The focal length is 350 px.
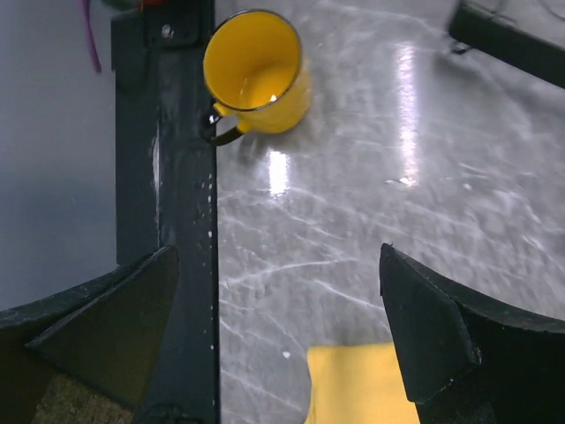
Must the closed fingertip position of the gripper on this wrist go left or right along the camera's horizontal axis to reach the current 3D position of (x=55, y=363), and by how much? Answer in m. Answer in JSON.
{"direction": "left", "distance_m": 0.044}

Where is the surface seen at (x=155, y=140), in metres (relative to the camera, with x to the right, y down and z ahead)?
(-0.151, -0.079, 0.392)

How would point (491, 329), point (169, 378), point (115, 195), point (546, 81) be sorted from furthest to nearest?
point (115, 195)
point (169, 378)
point (546, 81)
point (491, 329)

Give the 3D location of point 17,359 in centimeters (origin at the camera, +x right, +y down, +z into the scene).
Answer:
(-4.9, 2.7, 6.2)

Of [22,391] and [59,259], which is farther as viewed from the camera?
[59,259]

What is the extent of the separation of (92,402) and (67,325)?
0.03 m

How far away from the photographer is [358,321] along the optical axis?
343 millimetres

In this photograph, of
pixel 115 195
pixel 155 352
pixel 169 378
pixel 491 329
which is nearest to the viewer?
pixel 491 329

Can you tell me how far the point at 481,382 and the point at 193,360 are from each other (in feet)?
1.18

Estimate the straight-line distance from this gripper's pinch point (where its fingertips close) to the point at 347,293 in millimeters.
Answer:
217

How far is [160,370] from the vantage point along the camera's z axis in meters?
0.38

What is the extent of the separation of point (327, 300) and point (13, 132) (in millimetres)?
441

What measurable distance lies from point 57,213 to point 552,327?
483 mm

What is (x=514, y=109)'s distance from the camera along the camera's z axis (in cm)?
32.5

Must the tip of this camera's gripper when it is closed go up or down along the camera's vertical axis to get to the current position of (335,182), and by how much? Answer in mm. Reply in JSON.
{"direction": "up", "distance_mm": 47}

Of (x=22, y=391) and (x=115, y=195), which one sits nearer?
(x=22, y=391)

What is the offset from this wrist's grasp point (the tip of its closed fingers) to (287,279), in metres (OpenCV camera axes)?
(0.003, 0.053, 0.210)

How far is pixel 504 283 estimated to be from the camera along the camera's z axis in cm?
31.9

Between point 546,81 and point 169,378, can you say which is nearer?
point 546,81

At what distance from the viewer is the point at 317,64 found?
0.37 meters

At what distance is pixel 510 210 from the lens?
32.1 cm

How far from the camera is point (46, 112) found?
0.43 m

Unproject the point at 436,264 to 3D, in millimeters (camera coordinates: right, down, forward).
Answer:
(142, 52, 332)

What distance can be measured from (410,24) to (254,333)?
355 millimetres

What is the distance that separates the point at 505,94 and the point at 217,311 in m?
0.36

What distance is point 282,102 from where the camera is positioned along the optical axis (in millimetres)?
290

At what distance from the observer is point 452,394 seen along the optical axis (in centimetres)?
8.0
